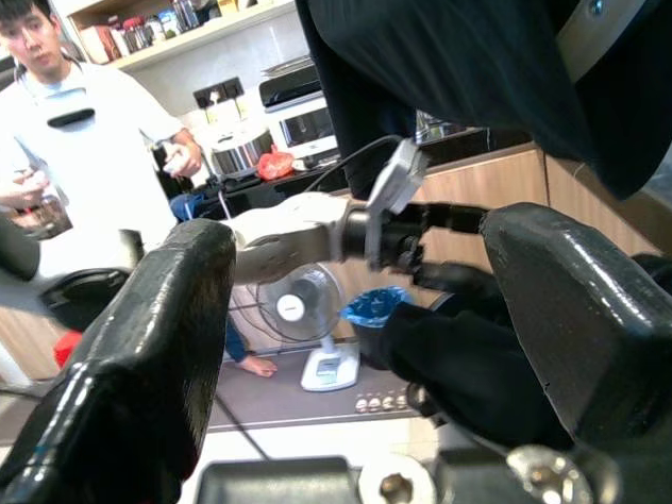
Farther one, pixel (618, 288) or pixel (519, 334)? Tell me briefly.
Between pixel (519, 334) and pixel (618, 288), the one that lies farther from the camera is pixel (519, 334).
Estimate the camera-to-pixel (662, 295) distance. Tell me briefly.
In this image, the depth of pixel (662, 295) is roughly 62 millimeters.
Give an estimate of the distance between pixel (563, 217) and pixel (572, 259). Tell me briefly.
distance from pixel (563, 217) to pixel (572, 259) is roughly 12 millimeters
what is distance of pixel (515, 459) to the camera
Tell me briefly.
The z-distance from the camera to pixel (515, 459) is 62 millimeters.
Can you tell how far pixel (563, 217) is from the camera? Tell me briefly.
In this image, the depth of pixel (563, 217) is roughly 78 millimeters.
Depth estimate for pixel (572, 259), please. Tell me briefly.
Measured from the camera, pixel (572, 259) is 69 millimeters away.
